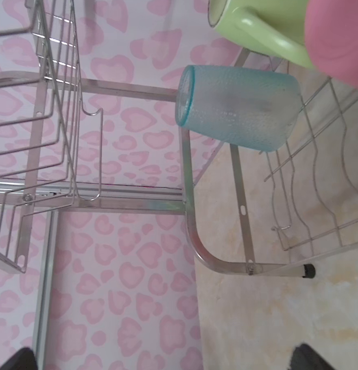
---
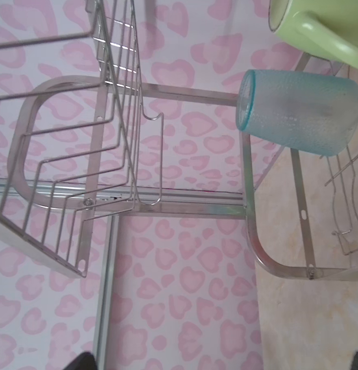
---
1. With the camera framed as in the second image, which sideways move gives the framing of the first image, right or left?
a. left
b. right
b.
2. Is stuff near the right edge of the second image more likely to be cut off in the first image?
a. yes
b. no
b.
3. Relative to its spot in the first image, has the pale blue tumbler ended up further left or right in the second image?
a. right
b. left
a.
